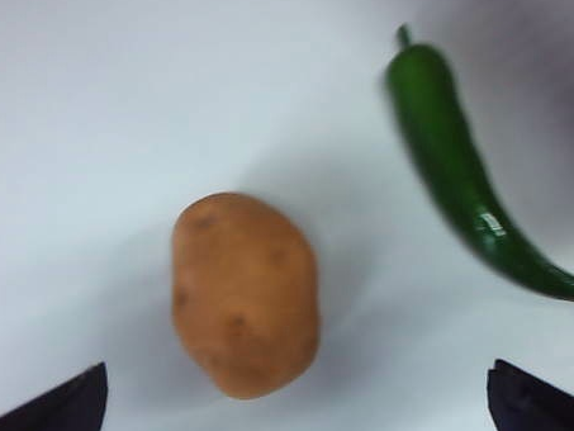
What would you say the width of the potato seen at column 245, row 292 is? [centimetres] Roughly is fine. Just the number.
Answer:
6
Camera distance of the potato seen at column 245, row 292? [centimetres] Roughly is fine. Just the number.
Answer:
22
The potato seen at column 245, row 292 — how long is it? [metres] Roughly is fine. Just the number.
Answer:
0.08
